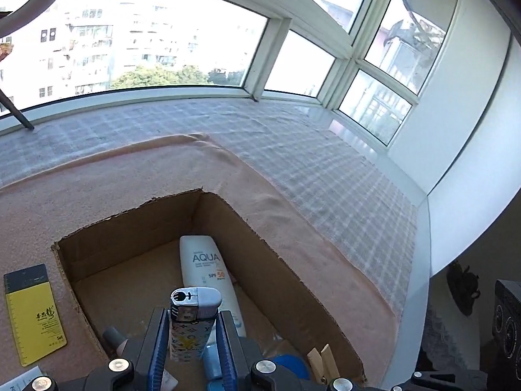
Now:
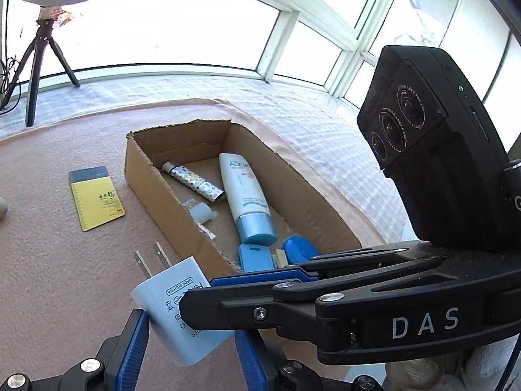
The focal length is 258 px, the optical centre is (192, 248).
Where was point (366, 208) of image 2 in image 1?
[370, 264]
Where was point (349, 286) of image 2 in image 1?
moved
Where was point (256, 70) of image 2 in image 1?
[243, 87]
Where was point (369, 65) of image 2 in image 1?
[366, 74]
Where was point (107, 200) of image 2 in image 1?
[46, 322]
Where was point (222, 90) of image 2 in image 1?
[201, 117]
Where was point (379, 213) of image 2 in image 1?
[384, 267]
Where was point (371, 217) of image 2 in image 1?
[376, 277]
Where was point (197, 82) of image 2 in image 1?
[172, 110]
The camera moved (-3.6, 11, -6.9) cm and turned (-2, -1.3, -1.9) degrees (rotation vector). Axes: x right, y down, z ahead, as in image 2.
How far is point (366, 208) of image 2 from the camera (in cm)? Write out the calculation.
Same point in image 1: (370, 264)
Lens distortion: too large to triangulate
Depth by eye ~ 44.0 cm
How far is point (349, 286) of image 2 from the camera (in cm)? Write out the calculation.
Same point in image 1: it moved, so can't triangulate
Depth by eye ~ 7.2 cm
